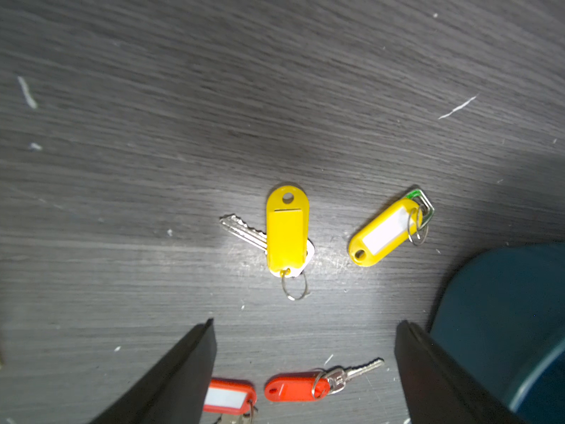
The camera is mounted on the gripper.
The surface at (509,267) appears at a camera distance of 5.4 inches.
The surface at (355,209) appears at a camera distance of 5.1 inches.
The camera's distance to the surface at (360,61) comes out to 4.1 inches.
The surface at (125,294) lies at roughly 4.9 inches from the camera.
